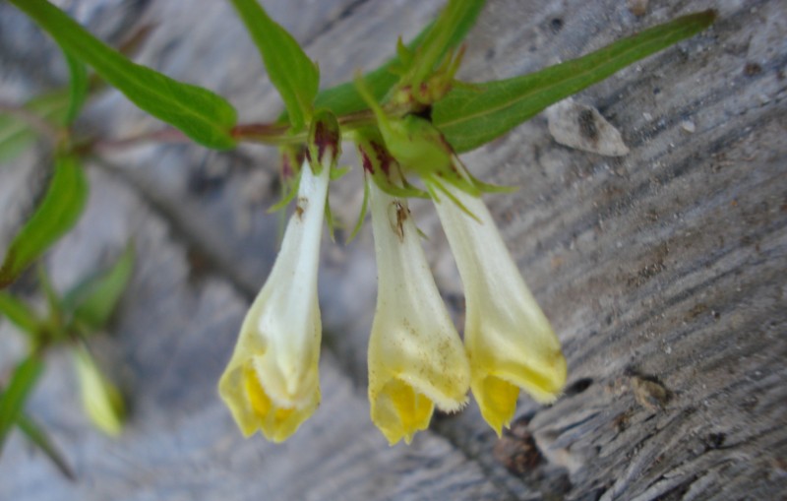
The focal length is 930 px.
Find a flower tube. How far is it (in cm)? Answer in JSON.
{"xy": [283, 320], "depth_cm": 4.7}
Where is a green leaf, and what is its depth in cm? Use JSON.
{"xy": [548, 86], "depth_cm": 4.7}
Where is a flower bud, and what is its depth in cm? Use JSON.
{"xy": [98, 395], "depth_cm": 7.8}
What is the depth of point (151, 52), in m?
0.080
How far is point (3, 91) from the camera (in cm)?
8.4
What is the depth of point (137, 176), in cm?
8.0
